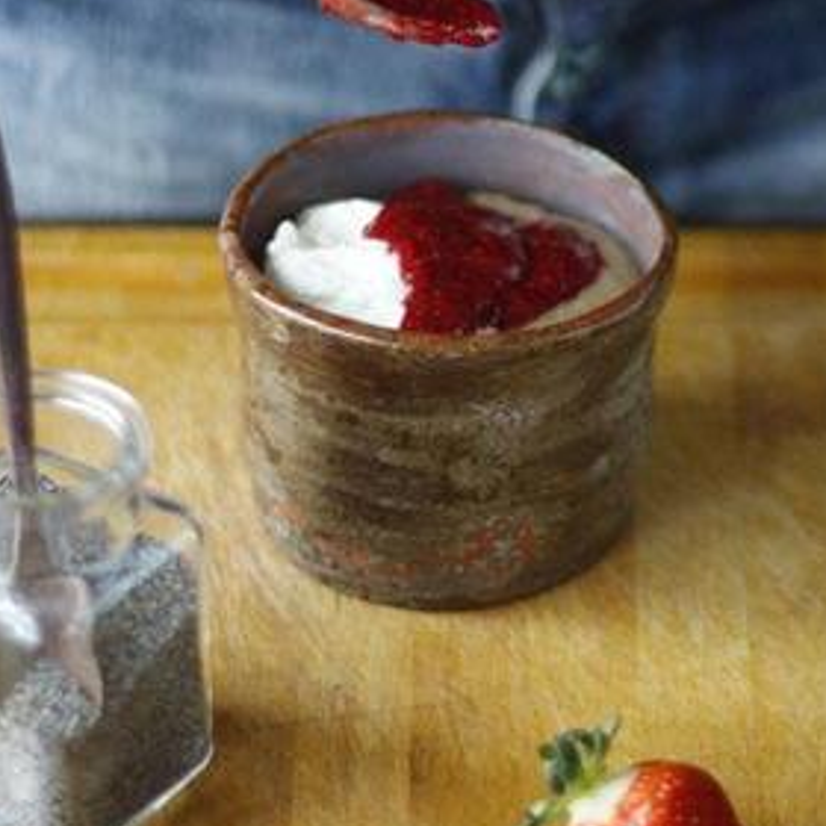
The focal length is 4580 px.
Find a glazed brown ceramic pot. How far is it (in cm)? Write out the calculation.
Position in the image: (446, 408)
Edges: (441, 113), (446, 609)
Size in the image = √((446 − 441)² + (609 − 113)²) = 496 px
Physical size ≈ 10.9 cm
Distance = focal length × physical size ÷ size in the image = 4580 × 10.9 ÷ 496 = 100.6 cm
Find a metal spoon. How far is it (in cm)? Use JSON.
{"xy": [28, 485], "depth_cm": 93.6}
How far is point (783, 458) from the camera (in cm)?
106.8
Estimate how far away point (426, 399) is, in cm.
98.5
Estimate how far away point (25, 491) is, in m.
0.935
